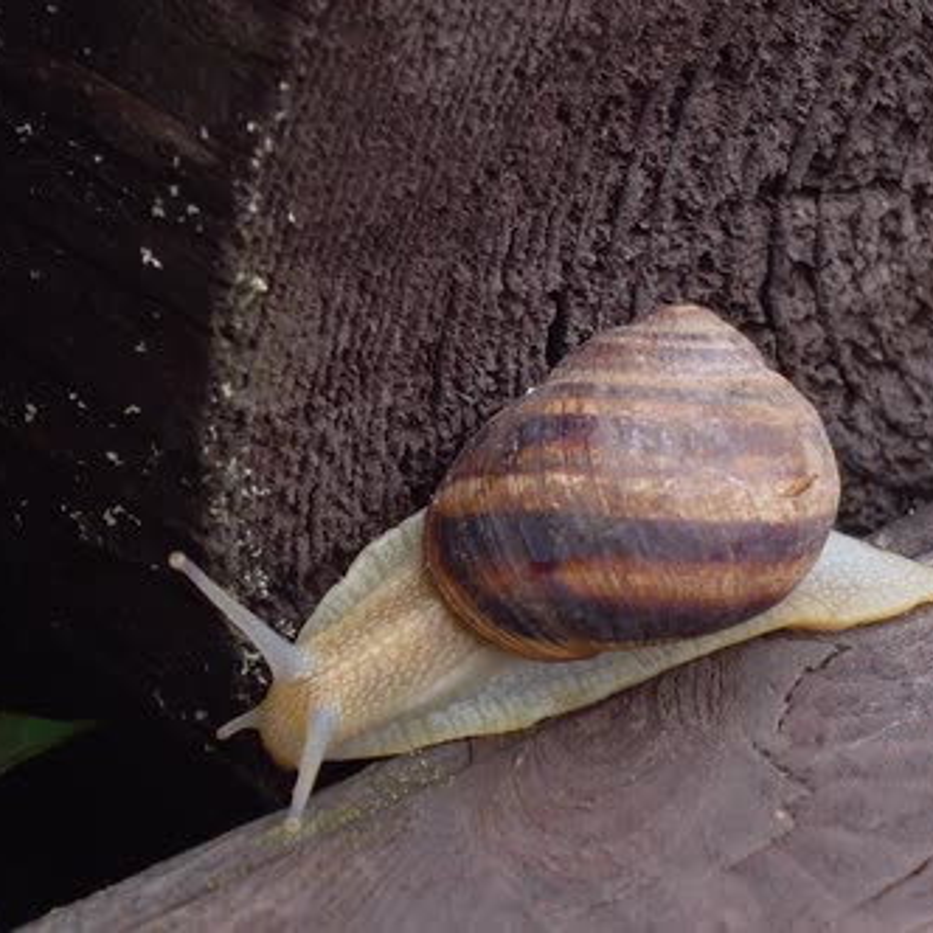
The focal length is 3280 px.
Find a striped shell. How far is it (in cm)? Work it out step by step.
Pixel: (636, 496)
Edge pixels: (436, 585), (816, 411)
Apparent size = √((816 - 436)² + (585 - 411)²) = 418 px
Actual size ≈ 3.8 cm
Distance from the camera = focal length · actual size / apparent size = 3280 · 3.8 / 418 = 29.8 cm
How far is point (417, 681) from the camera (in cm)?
30.5
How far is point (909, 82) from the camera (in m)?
0.316
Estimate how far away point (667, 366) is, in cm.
29.9
